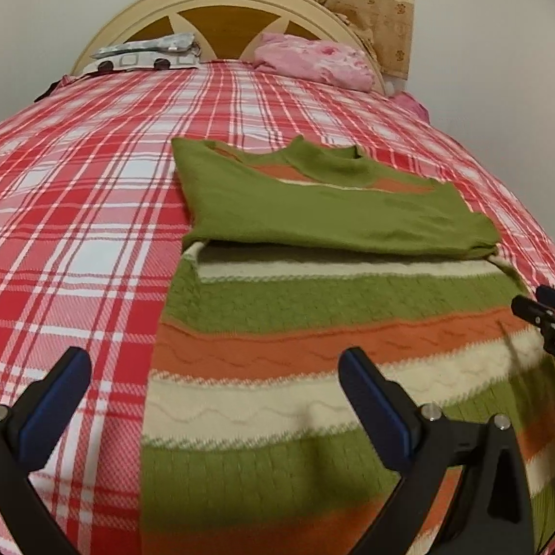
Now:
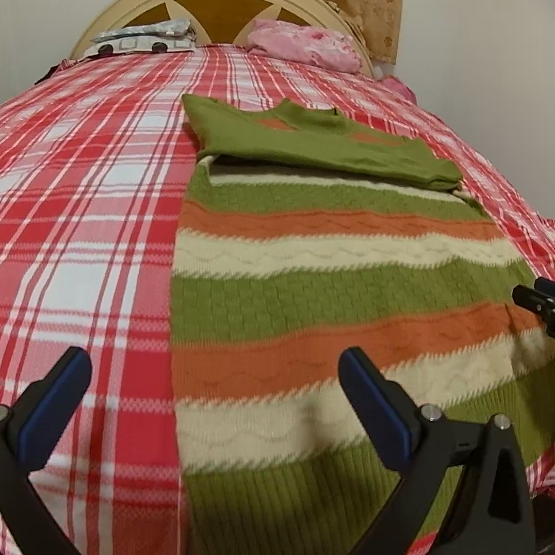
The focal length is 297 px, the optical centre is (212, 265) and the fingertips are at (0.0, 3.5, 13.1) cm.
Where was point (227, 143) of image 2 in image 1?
[222, 221]
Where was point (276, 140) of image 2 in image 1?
[286, 210]
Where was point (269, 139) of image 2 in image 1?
[276, 211]
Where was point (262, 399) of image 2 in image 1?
out of view
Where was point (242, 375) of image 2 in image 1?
out of view
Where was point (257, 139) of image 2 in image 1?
[261, 213]
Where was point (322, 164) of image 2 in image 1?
[345, 246]
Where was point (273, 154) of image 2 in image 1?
[282, 236]
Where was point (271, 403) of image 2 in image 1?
out of view
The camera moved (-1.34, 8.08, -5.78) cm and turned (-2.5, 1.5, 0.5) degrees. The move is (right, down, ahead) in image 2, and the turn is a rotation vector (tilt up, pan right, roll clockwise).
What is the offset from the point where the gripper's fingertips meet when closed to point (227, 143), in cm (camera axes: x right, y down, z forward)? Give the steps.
In image 1: (222, 221)
Lens distortion: too large to triangulate
Depth ≈ 28.4 cm
Right of the camera ≈ 1.5 cm
Down from the camera ≈ -12.4 cm
From the fingertips = (right, down, depth) - fingertips = (1.5, -12.4, 28.4) - (0.0, 3.5, 13.1) = (1.5, -15.9, 15.3) cm
Between the fingers? no
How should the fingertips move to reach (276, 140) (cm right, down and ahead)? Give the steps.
In image 1: (286, 210)
Lens distortion: too large to triangulate
Depth ≈ 30.4 cm
Right of the camera ≈ 7.1 cm
Down from the camera ≈ -13.9 cm
From the fingertips = (right, down, depth) - fingertips = (7.1, -13.9, 30.4) - (0.0, 3.5, 13.1) = (7.1, -17.4, 17.3) cm
Between the fingers? no
